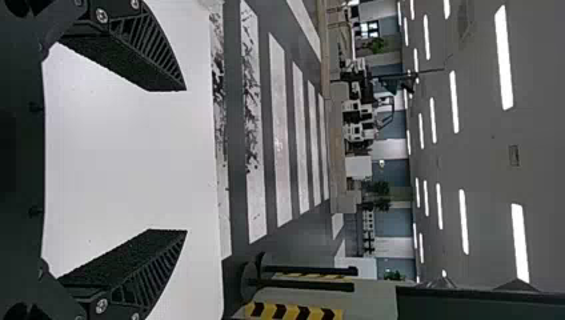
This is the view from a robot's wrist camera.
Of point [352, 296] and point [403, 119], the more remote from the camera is point [403, 119].
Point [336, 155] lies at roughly 7.22 m from the camera.
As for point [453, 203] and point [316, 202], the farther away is point [453, 203].
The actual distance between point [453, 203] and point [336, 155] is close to 2.85 m.
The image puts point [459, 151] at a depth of 5.80 m.
